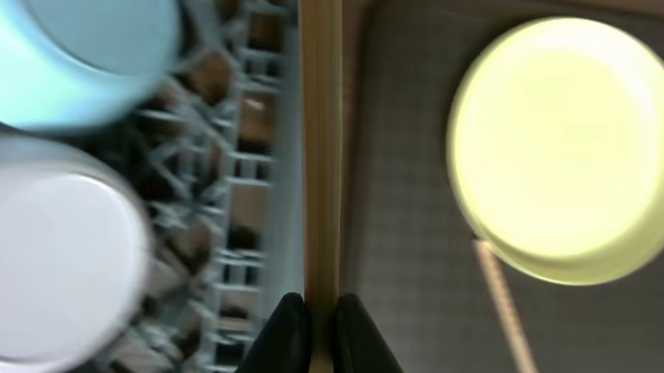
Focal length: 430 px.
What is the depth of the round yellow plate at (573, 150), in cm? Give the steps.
True size: about 18.9 cm
Opposite edges: (572, 19), (572, 283)
Size in the image = 283 - 19 = 264 px
Distance from the camera = focal length * true size / size in the image = 430 * 18.9 / 264 = 30.8 cm
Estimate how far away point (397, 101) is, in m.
0.303
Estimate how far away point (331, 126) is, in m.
0.079
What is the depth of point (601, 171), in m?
0.318
